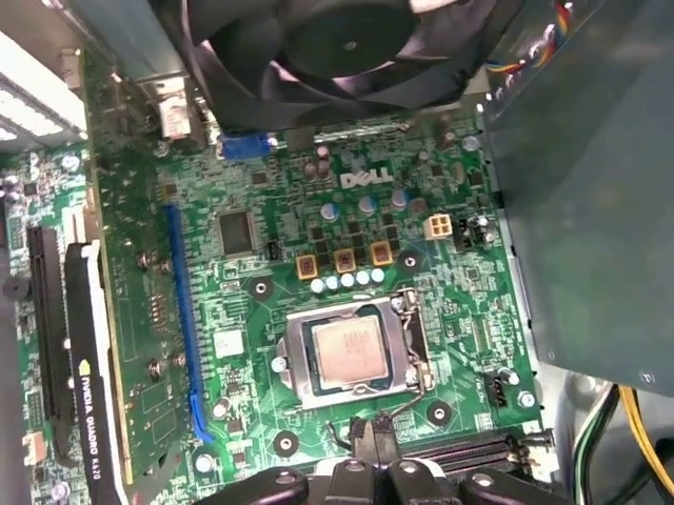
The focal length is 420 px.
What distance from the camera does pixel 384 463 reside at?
120 mm

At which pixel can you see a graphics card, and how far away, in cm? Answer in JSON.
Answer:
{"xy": [88, 348], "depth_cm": 13.0}

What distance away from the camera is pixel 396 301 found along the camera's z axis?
0.21m

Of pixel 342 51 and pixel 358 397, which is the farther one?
pixel 358 397

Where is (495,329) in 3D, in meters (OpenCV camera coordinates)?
(0.079, 0.036, 0.208)

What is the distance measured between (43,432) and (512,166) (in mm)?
258

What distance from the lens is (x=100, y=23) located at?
13.7cm

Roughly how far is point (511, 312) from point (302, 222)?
11.4cm

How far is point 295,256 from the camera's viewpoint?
0.679 ft

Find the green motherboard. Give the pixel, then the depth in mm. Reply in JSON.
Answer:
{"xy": [264, 190], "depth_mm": 210}

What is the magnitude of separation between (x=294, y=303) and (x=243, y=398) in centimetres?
5.1

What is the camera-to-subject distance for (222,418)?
197 mm

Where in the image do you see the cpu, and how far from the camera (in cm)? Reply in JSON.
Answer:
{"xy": [348, 350], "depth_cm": 19.7}

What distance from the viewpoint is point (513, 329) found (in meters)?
0.21

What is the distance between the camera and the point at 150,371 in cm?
14.9

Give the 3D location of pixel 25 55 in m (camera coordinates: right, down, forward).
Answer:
(-0.107, -0.070, 0.142)

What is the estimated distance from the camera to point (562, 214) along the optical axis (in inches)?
6.88

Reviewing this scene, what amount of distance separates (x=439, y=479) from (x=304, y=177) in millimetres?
149

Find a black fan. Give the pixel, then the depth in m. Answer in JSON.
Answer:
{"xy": [316, 41], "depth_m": 0.113}

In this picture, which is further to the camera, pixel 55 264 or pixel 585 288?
pixel 55 264

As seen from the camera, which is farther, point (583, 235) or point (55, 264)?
point (55, 264)
